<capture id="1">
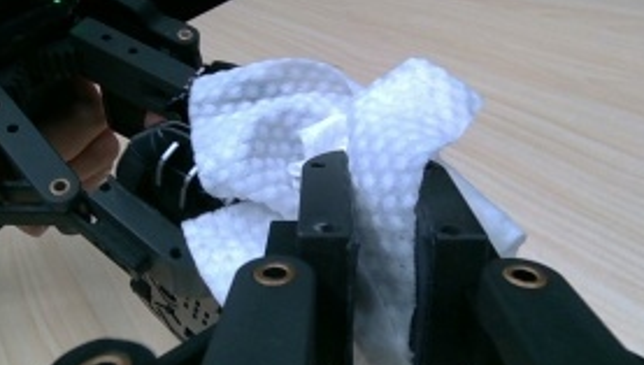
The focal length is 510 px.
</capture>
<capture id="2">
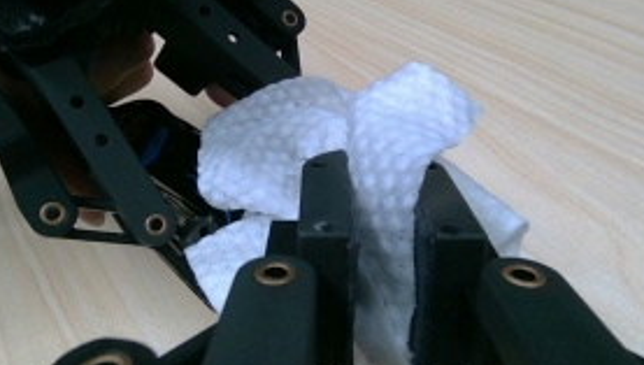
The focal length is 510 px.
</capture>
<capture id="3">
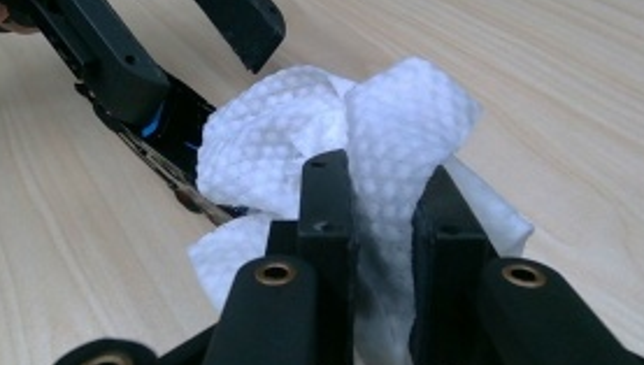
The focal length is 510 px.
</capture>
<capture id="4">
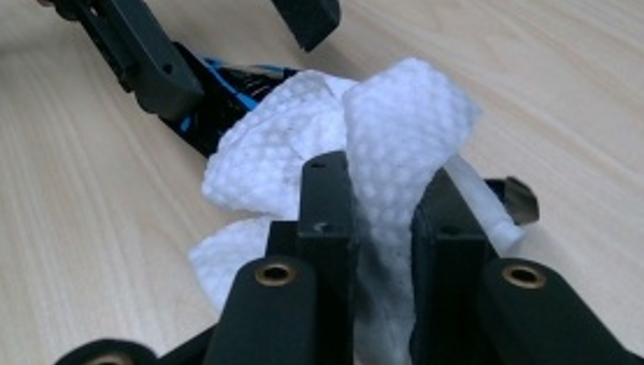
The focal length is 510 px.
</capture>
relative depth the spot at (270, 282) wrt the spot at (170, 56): -80 mm
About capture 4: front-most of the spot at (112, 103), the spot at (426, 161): The spot at (426, 161)
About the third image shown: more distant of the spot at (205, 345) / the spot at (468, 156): The spot at (468, 156)
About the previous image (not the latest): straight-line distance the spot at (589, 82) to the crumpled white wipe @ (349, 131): 183 mm
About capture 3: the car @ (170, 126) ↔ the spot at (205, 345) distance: 123 mm
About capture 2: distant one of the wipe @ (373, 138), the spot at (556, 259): The spot at (556, 259)
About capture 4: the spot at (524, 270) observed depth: 70 mm
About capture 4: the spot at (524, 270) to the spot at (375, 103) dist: 38 mm
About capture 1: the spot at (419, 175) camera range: 89 mm
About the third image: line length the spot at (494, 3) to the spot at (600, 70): 75 mm
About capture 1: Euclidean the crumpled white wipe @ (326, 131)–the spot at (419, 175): 22 mm
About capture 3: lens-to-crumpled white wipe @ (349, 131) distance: 93 mm
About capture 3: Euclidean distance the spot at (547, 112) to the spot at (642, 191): 51 mm
